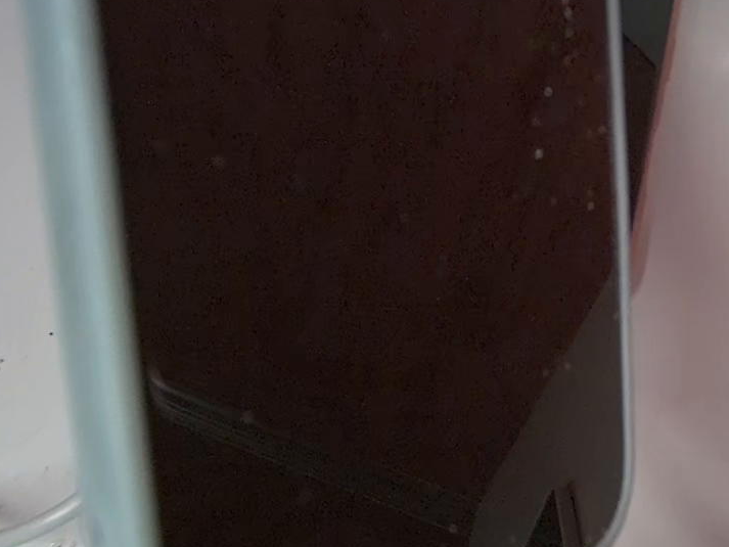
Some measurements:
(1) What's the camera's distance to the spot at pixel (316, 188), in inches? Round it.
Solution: Roughly 3 in.
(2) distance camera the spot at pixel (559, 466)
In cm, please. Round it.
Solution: Roughly 8 cm.
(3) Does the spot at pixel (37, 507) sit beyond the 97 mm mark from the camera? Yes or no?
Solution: Yes.
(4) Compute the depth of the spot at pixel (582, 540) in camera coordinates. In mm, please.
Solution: Roughly 86 mm.
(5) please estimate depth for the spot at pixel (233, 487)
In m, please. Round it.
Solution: Roughly 0.06 m.
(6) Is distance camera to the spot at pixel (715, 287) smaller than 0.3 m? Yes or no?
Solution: Yes.
